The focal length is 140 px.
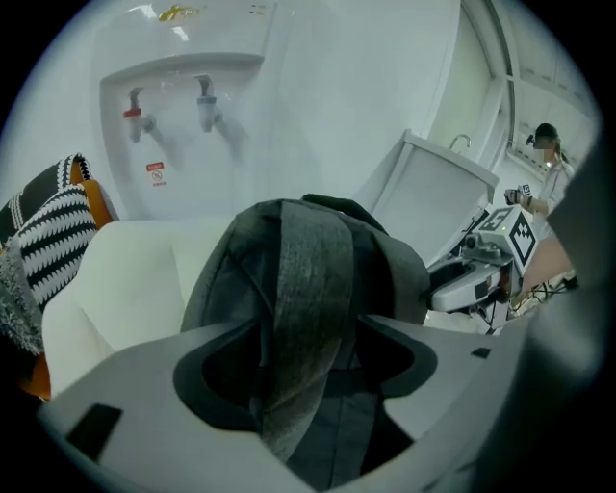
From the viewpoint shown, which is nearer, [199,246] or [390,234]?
[199,246]

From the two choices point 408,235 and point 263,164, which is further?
point 408,235

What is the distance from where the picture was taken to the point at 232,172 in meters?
0.221

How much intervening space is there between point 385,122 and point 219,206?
76.8 centimetres

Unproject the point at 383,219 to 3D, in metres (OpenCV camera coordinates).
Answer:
(0.493, -0.178, 0.860)

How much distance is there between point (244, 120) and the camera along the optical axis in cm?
16.8

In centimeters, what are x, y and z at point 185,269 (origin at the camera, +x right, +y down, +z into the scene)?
(-14.3, 2.6, 14.0)

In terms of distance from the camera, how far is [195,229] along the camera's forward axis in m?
0.174

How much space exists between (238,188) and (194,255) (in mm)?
151

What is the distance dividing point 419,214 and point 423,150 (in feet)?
1.076

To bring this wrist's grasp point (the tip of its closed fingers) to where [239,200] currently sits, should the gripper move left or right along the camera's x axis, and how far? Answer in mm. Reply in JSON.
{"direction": "left", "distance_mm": 139}

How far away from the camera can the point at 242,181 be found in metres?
0.237

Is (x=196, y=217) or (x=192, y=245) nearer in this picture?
(x=192, y=245)

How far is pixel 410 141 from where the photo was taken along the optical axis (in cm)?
55.7

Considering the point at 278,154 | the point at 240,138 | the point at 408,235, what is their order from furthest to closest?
1. the point at 408,235
2. the point at 278,154
3. the point at 240,138

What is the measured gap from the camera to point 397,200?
74.1 centimetres

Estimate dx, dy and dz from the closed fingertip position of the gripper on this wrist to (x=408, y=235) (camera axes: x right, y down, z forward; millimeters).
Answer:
(572, -118, 617)

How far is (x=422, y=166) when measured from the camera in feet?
1.834

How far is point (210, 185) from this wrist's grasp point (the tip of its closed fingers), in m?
0.266

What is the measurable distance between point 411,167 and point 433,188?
16.7 cm

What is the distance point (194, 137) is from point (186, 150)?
2.7 cm

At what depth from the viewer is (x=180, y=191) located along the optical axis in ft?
0.659

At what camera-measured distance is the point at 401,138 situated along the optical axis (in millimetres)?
580

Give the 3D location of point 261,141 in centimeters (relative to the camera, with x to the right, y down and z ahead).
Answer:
(-15.4, -35.9, 41.6)

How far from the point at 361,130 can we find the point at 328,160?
0.202 meters

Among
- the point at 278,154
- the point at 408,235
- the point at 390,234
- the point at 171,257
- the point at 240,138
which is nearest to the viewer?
the point at 171,257
